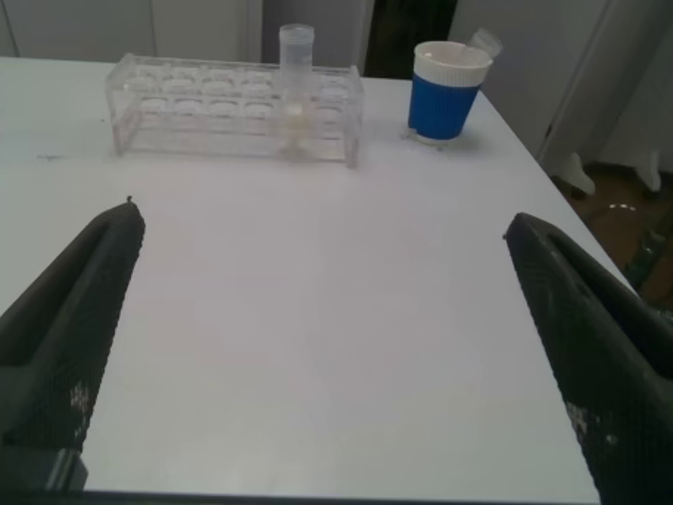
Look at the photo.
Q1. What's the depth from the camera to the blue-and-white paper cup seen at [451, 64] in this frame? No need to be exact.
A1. 50 cm

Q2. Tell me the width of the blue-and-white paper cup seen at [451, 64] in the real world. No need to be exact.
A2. 6 cm

